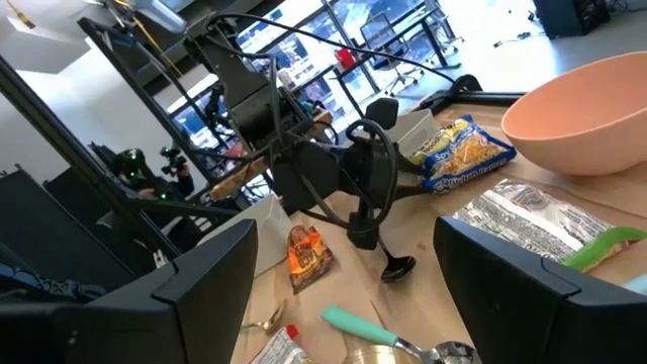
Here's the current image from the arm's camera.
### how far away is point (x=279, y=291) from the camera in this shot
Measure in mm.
That's 500 mm.

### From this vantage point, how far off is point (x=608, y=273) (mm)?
That's 244 mm.

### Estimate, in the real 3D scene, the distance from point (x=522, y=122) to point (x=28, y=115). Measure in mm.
About 836 mm, straight-line.

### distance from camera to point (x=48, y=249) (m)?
Looks like 2.776 m.

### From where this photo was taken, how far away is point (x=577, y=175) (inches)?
13.4 in from the camera.

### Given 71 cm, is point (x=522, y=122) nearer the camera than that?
Yes

